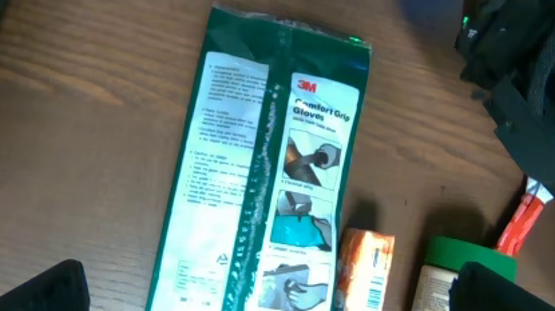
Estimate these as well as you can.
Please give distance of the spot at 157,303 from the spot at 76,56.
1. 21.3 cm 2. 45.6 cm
1. 21.3 cm
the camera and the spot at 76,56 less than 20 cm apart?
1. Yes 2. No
2. No
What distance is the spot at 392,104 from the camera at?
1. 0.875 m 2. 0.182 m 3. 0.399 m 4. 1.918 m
3. 0.399 m
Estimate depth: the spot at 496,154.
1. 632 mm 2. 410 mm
2. 410 mm
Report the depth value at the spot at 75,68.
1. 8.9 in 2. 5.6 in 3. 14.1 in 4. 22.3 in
3. 14.1 in
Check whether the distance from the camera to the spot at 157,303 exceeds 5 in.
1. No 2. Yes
2. Yes
